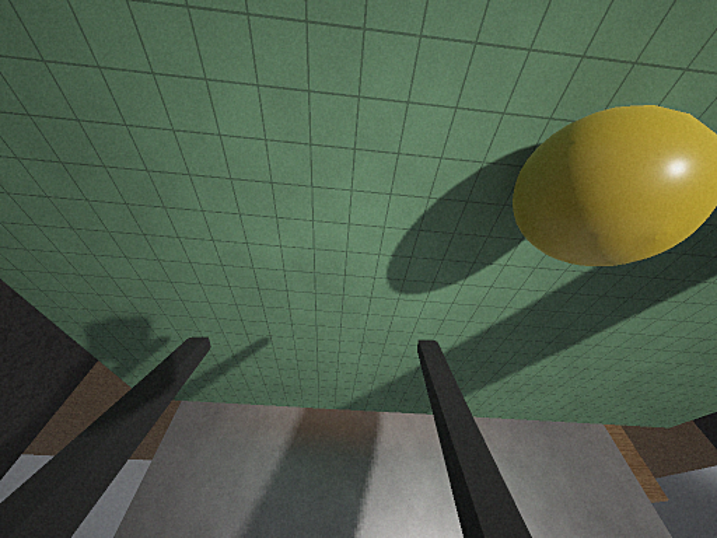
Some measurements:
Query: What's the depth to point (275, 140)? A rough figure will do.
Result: 5 inches.
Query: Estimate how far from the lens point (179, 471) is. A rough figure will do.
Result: 17 inches.
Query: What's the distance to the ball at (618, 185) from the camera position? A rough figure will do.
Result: 3 inches.
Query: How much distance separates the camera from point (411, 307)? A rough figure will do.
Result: 9 inches.
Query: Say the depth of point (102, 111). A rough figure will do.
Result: 5 inches.
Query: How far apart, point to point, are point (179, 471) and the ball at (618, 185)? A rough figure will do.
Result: 24 inches.
